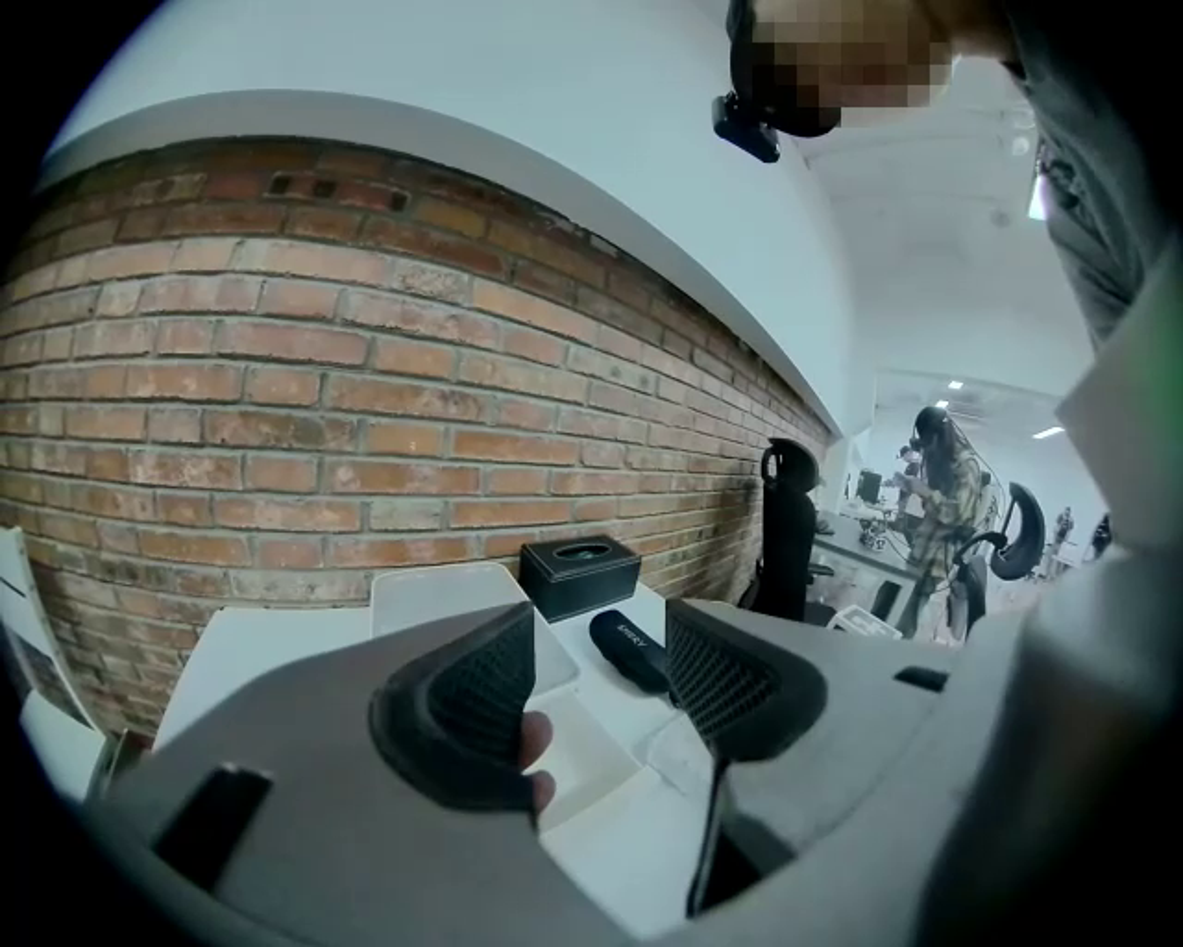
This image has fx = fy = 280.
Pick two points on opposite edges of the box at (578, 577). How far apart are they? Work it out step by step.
True size ~ 13.8 cm
Endpoints: (574, 538), (583, 612)
Size in pixels = sqrt((583 - 574)**2 + (612 - 538)**2) = 75 px
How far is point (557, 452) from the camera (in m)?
0.504
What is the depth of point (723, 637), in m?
0.066
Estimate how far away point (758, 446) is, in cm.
105.2
